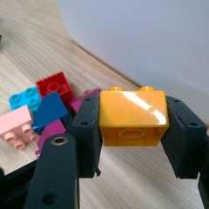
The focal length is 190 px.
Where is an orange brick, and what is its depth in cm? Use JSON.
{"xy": [133, 118], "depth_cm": 9.3}
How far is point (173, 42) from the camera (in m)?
0.13
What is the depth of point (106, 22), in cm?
17.5
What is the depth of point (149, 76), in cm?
18.1
